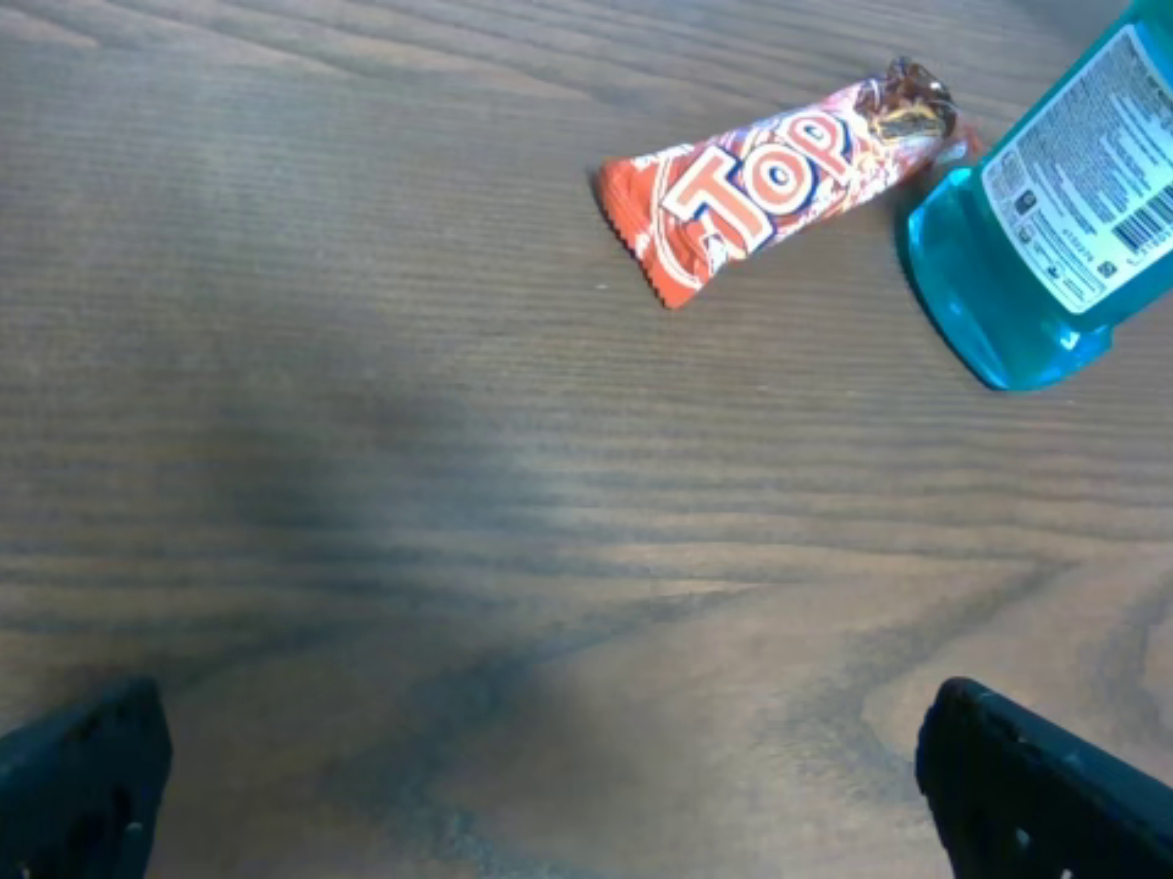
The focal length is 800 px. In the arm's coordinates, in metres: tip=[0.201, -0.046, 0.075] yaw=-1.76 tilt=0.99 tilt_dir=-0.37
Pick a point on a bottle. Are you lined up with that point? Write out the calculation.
Bottle: at (1154, 159)
Going straight down, the gripper lands at: (425, 790)
Gap right in the image ≈ 0.169 m
Gap up in the image ≈ 0.149 m
Image right, in the arm's axes = (cos(yaw), sin(yaw)) = (cos(-1.76), sin(-1.76)) = (-0.188, -0.982)
Image up, in the arm's axes = (-sin(yaw), cos(yaw)) = (0.982, -0.188)
Move = gap right * image right + gap up * image up = 0.169 * (-0.188, -0.982) + 0.149 * (0.982, -0.188) = (0.115, -0.194) m
Goal = tip + move = (0.201, -0.046) + (0.115, -0.194) = (0.316, -0.240) m
Length of the move = sqrt(0.115^2 + (-0.194)^2) = 0.226 m
Lined up (within 0.02 m)? 0.226 >= 0.02, so no
